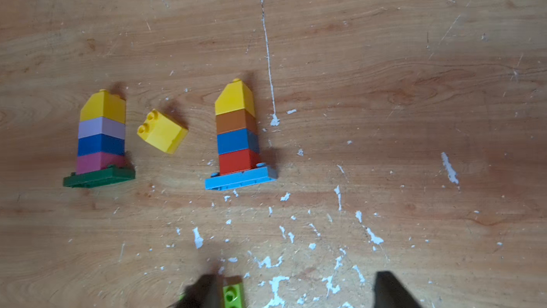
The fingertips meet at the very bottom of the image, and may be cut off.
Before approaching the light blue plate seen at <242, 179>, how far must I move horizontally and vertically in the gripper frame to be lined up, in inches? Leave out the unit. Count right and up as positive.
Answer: [-2.0, -2.2]
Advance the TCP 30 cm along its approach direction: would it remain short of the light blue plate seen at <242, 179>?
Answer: nope
